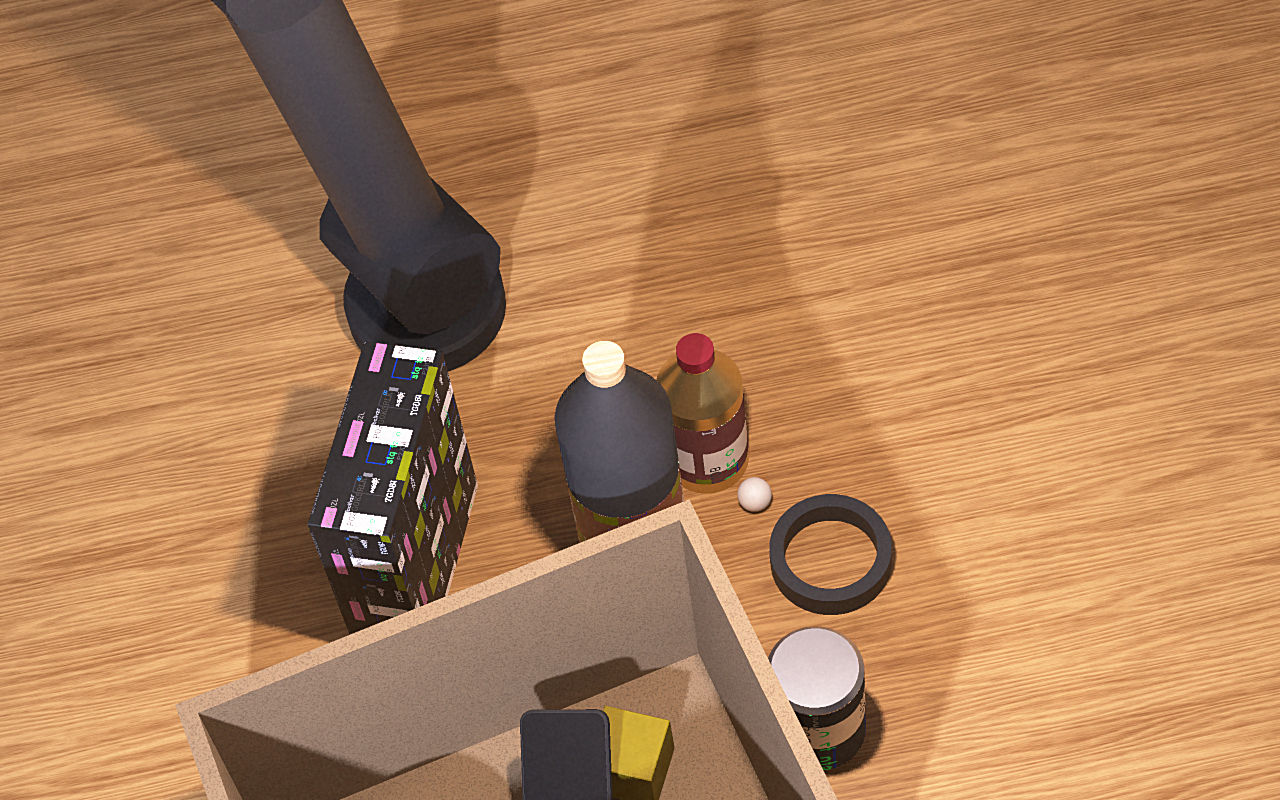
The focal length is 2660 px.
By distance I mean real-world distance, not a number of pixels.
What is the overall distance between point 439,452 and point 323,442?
21.1 cm

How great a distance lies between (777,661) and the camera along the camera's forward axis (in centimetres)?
200.5

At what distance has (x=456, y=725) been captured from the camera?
2.069 meters

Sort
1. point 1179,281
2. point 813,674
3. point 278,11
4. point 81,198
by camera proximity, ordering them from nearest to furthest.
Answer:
point 278,11, point 813,674, point 1179,281, point 81,198

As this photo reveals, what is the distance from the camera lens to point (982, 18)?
2.460 meters

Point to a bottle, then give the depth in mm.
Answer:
[616,443], 1956 mm

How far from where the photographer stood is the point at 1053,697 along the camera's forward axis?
6.861 ft

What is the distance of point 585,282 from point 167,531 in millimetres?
422

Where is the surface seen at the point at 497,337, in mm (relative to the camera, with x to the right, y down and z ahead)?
(-124, -54, 2316)

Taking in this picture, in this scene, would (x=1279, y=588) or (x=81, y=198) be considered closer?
(x=1279, y=588)

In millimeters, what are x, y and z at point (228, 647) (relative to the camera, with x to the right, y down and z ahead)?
(-336, 202, 2175)

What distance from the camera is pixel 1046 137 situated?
2.382 m

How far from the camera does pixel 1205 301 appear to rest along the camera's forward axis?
7.466 feet

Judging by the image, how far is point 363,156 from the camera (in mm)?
2058

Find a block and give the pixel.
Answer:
(638,754)

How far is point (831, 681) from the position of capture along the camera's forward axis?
1993mm

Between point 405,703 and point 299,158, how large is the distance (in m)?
0.637

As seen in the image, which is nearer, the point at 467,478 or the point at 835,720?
the point at 835,720

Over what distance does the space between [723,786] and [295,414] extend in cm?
51.2
